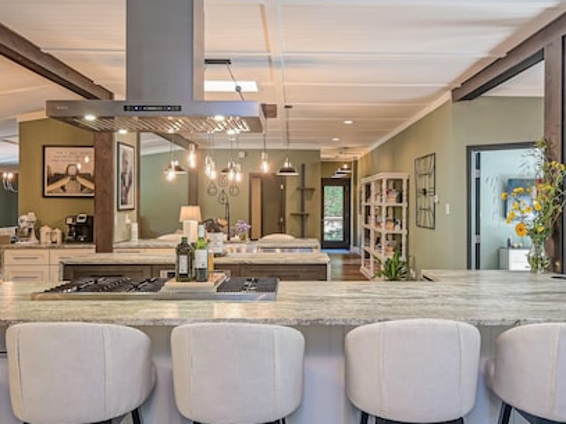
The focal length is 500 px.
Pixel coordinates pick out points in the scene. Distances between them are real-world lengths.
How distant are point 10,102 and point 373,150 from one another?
7576mm

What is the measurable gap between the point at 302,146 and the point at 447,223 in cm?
558

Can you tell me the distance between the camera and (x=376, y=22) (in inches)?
132

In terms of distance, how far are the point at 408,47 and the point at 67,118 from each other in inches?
101

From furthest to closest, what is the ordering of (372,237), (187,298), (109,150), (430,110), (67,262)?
(372,237) → (430,110) → (109,150) → (67,262) → (187,298)

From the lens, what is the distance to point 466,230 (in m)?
5.59

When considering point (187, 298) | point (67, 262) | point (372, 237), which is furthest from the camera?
point (372, 237)

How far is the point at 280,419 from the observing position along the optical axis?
1875 millimetres

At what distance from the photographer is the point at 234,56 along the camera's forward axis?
165 inches

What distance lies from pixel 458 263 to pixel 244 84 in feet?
10.3

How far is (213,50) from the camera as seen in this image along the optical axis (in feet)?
13.3

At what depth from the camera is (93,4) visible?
3142 mm

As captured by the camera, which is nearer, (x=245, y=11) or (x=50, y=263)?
(x=245, y=11)

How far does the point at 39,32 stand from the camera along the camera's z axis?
3.70m

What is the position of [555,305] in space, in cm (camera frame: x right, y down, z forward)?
(125, 43, 224)

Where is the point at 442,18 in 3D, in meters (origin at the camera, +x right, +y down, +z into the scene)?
(1.07, -1.29, 3.23)

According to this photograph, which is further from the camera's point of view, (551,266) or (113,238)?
(113,238)

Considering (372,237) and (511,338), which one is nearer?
(511,338)

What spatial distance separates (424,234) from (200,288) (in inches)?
197

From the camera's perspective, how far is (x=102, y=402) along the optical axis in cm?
188

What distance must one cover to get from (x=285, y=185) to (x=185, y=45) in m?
8.41

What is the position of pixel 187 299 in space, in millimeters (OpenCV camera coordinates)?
(-460, 422, 2465)

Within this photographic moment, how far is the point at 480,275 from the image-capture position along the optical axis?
321cm
